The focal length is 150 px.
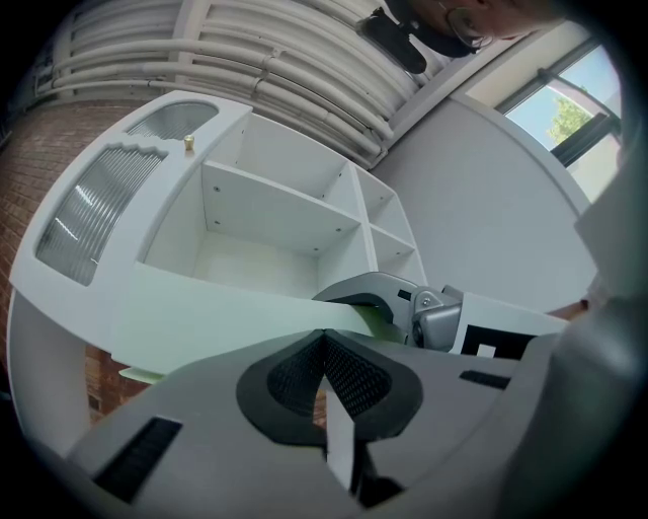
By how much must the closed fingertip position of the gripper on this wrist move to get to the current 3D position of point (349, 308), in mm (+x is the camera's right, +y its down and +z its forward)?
(15, -7, 23)

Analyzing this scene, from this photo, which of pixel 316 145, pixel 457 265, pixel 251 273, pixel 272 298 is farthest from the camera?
pixel 457 265

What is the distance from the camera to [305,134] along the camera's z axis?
988 mm

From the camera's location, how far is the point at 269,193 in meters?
0.298

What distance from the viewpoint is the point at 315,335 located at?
99mm

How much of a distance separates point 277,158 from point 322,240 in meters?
0.374

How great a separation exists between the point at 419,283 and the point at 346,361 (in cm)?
52.9

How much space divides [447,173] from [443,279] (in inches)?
27.58

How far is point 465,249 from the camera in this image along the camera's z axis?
0.643 m

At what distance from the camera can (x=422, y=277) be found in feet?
1.605

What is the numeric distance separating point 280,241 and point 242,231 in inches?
4.73

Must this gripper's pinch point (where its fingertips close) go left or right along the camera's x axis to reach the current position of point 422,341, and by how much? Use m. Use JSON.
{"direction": "right", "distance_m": 0.050}

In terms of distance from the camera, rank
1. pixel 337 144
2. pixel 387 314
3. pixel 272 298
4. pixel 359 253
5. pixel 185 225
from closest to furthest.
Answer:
pixel 272 298
pixel 387 314
pixel 185 225
pixel 359 253
pixel 337 144

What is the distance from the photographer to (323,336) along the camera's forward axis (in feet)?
0.328

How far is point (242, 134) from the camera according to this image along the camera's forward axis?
0.395 m

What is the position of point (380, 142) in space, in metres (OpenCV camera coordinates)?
(0.463, -0.965, 1.060)

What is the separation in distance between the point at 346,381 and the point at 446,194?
44.78 inches

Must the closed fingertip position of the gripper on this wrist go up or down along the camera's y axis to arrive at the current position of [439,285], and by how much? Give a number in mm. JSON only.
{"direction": "down", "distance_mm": 99}

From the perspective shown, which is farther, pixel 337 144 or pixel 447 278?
pixel 337 144

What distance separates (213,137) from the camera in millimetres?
224

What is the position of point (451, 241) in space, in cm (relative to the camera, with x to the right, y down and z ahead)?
(71.1, -9.0, 71.6)

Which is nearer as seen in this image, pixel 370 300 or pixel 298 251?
pixel 370 300

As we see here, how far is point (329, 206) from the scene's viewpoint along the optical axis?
0.351 metres

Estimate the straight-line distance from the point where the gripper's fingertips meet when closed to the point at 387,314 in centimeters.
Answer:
4.6

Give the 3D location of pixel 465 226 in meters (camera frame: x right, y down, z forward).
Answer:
(0.777, -0.172, 0.662)

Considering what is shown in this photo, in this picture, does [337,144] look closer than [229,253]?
No

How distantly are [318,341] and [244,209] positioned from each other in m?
0.350
